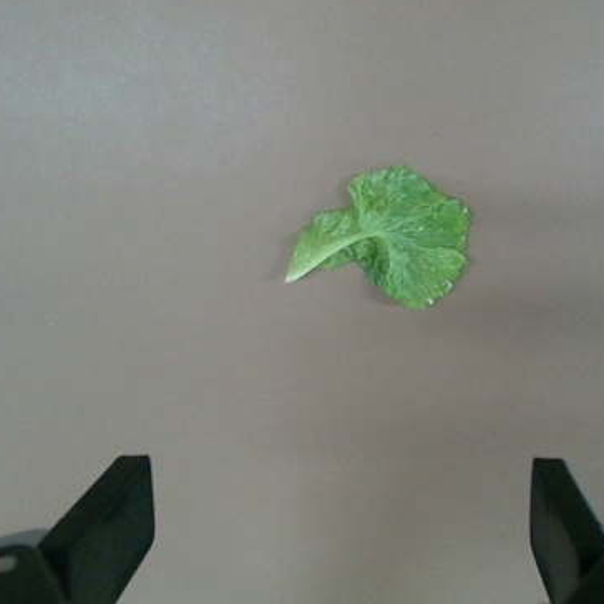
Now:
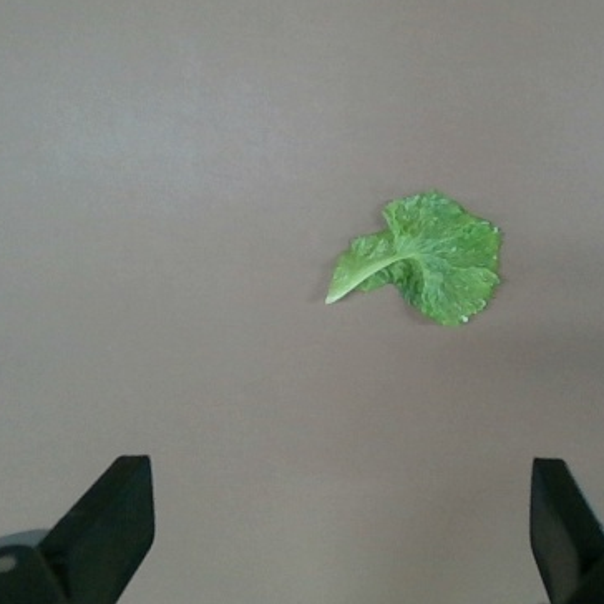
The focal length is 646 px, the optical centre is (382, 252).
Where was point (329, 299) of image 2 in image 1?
[289, 277]
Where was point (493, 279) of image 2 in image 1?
[461, 261]
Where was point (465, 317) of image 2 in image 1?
[431, 299]
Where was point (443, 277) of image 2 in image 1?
[410, 258]
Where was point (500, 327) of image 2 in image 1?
[466, 309]
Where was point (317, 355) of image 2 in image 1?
[275, 335]
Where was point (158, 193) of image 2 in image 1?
[103, 158]
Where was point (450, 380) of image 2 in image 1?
[413, 362]
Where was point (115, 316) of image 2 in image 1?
[56, 290]
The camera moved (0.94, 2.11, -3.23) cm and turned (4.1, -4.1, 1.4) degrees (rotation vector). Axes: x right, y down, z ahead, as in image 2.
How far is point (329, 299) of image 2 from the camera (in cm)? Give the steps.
Match in image 1: (289, 277)
Lens distortion: small
Corrected for the turn = (289, 277) rotated by (-4.1, 4.1, -1.4) degrees = (337, 325)
Parallax in y = 325 − 299 = 26 px
Pixels from centre = 325 − 252 = 73 px
Depth = (focal length × move down − pixels from centre × move ahead) ÷ parallax = (646 × 2.11 − 73 × (-3.23)) ÷ 26 = (1363.06 − (-235.79)) ÷ 26 = 1598.85 ÷ 26 = 61.5 cm
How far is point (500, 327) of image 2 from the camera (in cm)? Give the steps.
Match in image 1: (466, 309)
Lens distortion: small
Corrected for the turn = (466, 309) rotated by (-4.1, 4.1, -1.4) degrees = (516, 354)
Parallax in y = 354 − 327 = 27 px
Pixels from centre = 354 − 252 = 102 px
Depth = (focal length × move down − pixels from centre × move ahead) ÷ parallax = (646 × 2.11 − 102 × (-3.23)) ÷ 27 = (1363.06 − (-329.46)) ÷ 27 = 1692.52 ÷ 27 = 62.7 cm
